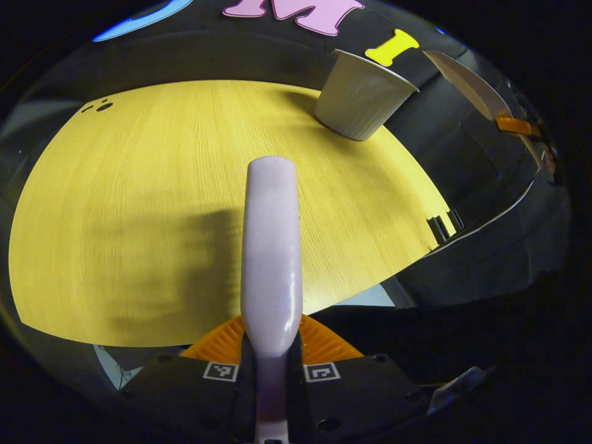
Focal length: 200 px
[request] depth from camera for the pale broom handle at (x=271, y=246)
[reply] 0.112 metres
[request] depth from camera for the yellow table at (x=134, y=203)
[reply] 0.190 metres
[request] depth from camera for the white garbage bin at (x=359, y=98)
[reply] 0.337 metres
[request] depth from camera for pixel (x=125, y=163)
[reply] 0.206 metres
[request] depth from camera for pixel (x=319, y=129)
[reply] 0.411 metres
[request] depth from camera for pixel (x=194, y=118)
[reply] 0.299 metres
